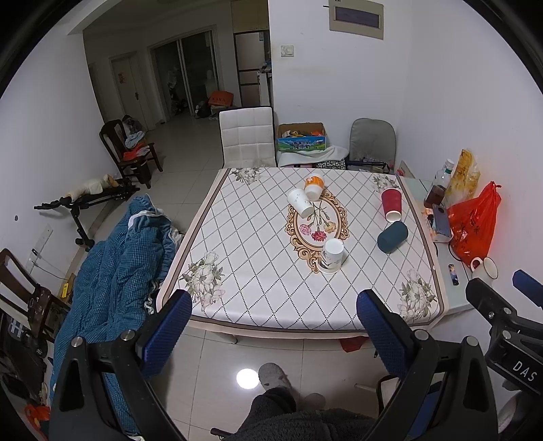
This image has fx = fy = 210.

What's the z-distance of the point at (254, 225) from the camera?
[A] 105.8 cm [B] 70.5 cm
[B] 70.5 cm
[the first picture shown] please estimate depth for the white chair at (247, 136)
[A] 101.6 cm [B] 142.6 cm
[B] 142.6 cm
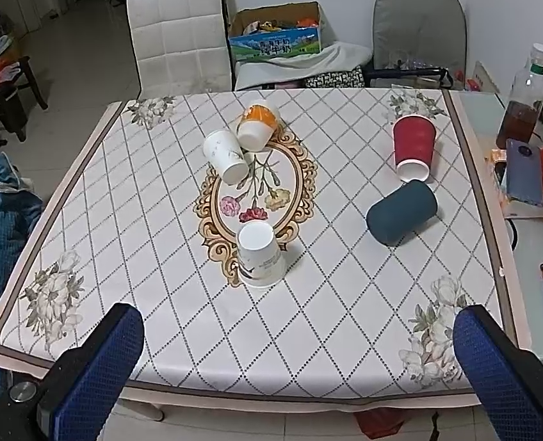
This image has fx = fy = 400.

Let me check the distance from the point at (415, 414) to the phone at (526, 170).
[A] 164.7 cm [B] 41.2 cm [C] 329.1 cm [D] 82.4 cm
[D] 82.4 cm
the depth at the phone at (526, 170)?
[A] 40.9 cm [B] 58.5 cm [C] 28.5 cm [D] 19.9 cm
[B] 58.5 cm
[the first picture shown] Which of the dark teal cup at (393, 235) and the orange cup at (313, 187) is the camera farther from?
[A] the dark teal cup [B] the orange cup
[B] the orange cup
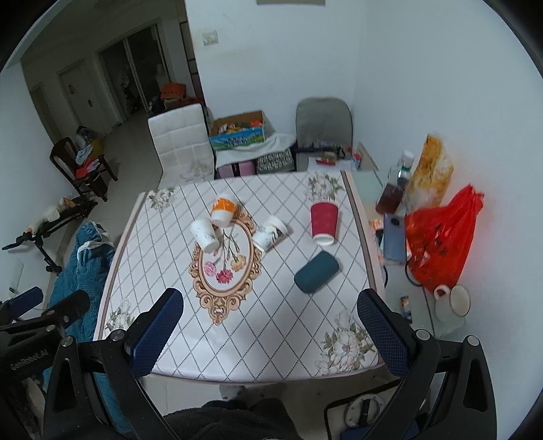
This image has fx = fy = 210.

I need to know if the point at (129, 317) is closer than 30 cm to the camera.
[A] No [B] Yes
[A] No
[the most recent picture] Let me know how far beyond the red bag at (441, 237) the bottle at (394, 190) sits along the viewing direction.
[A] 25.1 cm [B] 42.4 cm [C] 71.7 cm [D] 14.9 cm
[D] 14.9 cm
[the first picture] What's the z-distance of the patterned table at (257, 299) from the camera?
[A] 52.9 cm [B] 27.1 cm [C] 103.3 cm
[A] 52.9 cm
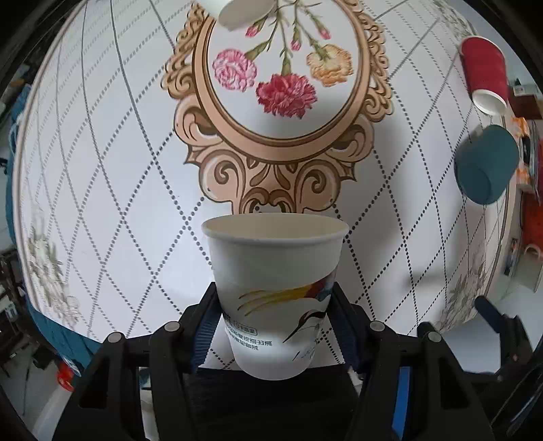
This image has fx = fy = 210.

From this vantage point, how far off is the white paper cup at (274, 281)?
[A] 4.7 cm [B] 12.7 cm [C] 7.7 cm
[C] 7.7 cm
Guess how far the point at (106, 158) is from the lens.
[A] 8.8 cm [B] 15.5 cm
[B] 15.5 cm
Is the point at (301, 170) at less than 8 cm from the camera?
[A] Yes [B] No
[B] No
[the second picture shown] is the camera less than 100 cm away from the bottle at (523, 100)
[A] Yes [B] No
[A] Yes
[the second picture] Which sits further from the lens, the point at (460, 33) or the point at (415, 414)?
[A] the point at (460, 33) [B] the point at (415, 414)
[A] the point at (460, 33)
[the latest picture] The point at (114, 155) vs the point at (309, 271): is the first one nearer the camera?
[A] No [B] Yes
[A] No
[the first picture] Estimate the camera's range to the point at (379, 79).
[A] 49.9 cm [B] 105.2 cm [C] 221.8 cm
[B] 105.2 cm
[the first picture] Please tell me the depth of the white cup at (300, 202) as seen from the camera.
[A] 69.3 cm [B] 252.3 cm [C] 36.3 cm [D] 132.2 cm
[A] 69.3 cm
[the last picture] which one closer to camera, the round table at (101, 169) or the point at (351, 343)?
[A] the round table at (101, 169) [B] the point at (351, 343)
[B] the point at (351, 343)
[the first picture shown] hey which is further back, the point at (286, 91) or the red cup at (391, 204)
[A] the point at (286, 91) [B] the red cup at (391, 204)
[A] the point at (286, 91)
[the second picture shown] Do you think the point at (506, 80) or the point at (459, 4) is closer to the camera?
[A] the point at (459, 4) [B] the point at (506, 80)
[B] the point at (506, 80)
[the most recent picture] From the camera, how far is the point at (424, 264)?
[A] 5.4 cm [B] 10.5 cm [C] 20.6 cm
[C] 20.6 cm
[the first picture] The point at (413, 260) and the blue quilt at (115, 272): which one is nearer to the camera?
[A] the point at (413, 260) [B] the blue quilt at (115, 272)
[A] the point at (413, 260)
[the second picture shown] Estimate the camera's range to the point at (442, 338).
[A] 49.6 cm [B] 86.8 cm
[A] 49.6 cm
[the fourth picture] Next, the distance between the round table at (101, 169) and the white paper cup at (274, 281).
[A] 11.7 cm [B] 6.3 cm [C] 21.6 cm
[C] 21.6 cm
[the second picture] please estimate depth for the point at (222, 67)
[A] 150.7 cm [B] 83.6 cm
[A] 150.7 cm
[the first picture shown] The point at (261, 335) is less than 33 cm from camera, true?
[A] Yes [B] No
[B] No
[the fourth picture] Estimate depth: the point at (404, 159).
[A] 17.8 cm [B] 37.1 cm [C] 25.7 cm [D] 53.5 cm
[A] 17.8 cm
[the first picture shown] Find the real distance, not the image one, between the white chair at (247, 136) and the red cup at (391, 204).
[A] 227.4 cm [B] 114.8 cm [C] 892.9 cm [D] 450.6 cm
[B] 114.8 cm
